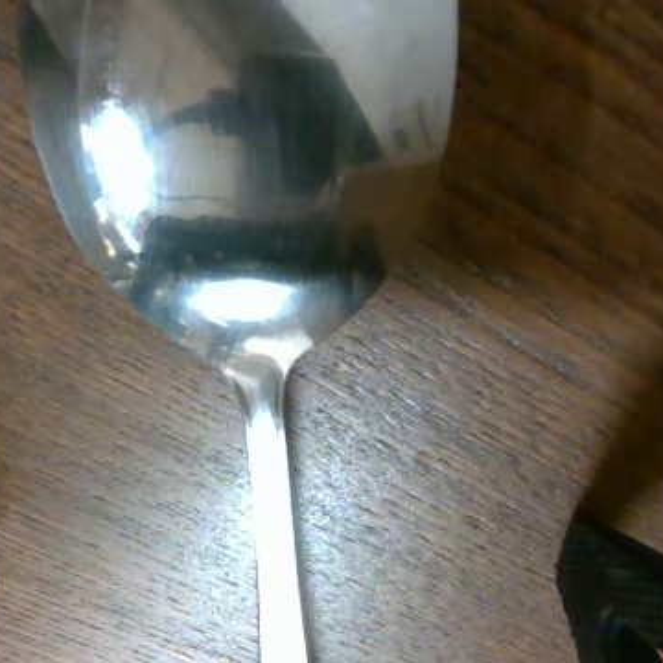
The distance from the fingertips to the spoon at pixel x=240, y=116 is 6.7 cm.
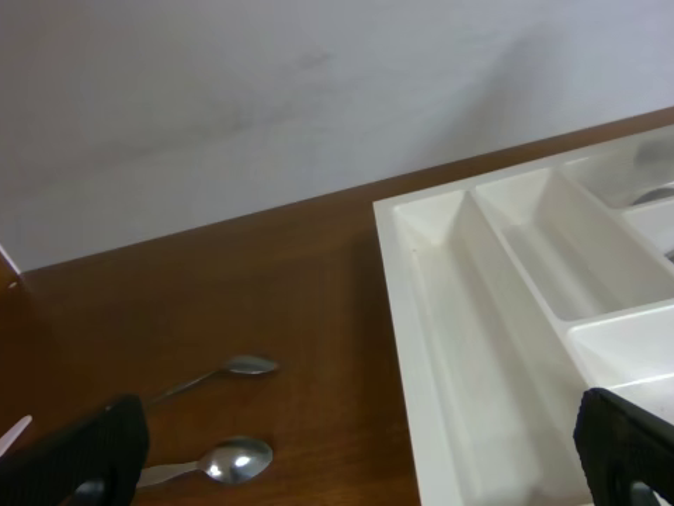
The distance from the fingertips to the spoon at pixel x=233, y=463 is 22.7 cm.
